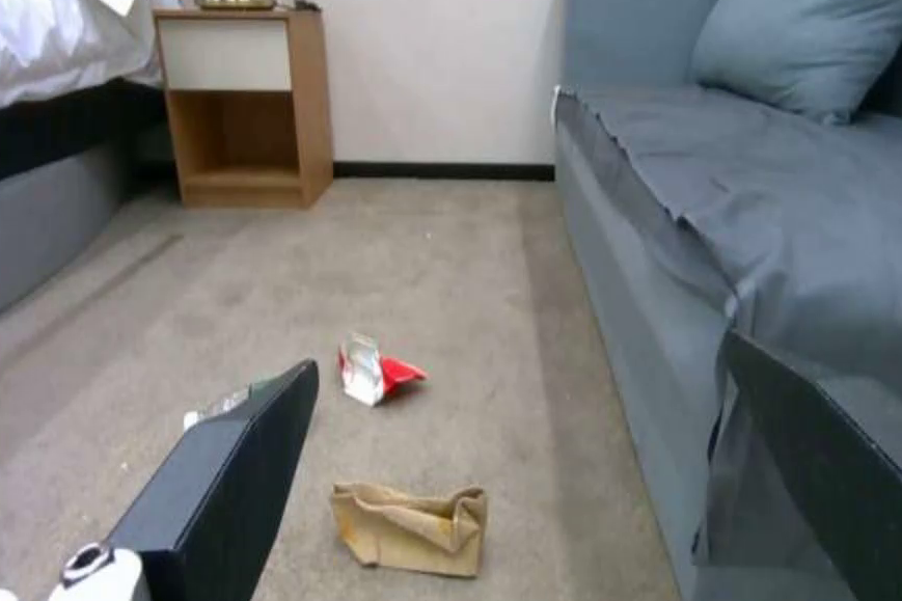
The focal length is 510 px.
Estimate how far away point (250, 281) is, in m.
1.192
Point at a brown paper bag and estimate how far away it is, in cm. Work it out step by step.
Pixel: (411, 526)
Endpoints: (336, 528), (484, 532)
Size in the image = sqrt((484 - 336)**2 + (532 - 528)**2) = 148 px
Actual size ~ 17.3 cm
Depth = focal length * actual size / size in the image = 510 * 17.3 / 148 = 59.6 cm
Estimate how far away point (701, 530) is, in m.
0.442
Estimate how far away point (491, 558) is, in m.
0.595
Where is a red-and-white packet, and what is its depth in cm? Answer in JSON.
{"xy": [374, 370], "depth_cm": 82.7}
